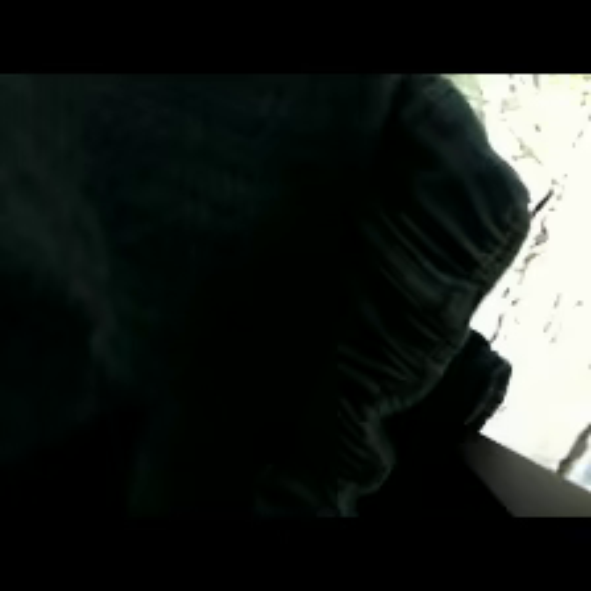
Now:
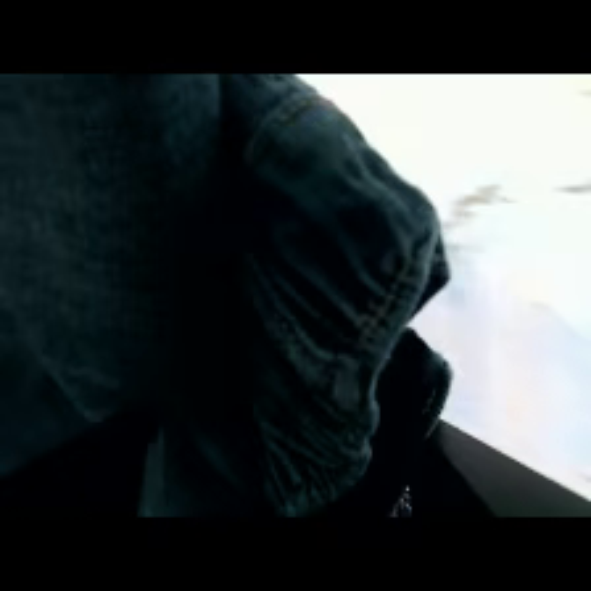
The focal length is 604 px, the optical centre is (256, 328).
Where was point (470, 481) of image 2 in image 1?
on the gripper
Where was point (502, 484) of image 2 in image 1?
on the gripper
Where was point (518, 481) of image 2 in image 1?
on the gripper
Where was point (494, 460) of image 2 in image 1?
on the gripper
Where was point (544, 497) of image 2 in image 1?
on the gripper
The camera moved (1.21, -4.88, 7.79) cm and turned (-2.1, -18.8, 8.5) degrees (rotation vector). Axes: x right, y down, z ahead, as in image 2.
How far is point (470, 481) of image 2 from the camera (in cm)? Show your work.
Same point in image 1: it moves with the camera, so can't triangulate
Depth ≈ 11.8 cm
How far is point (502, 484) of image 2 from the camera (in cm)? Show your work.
Same point in image 1: it moves with the camera, so can't triangulate
Depth ≈ 11.2 cm
